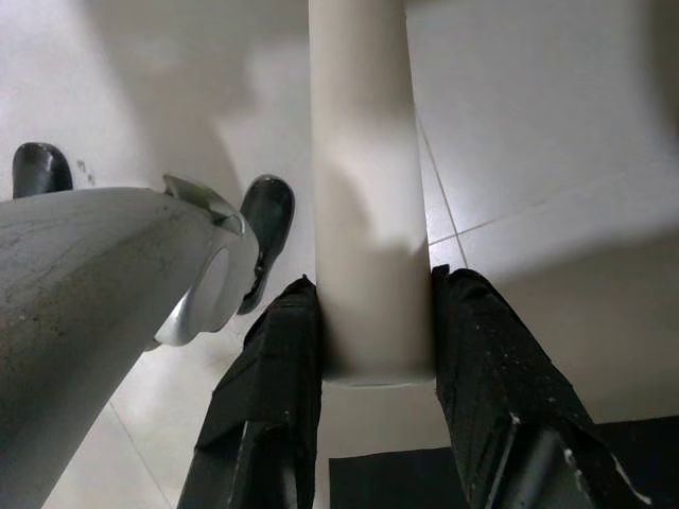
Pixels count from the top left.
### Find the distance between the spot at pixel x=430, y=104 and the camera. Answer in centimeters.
about 59.7 cm

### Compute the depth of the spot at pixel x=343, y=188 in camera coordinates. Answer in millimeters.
about 94 mm

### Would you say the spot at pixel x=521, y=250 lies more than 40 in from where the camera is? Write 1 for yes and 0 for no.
0

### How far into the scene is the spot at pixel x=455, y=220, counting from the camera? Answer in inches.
about 25.1 in

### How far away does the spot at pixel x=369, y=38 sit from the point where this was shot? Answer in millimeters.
about 99 mm

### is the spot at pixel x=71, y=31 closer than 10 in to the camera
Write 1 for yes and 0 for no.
0

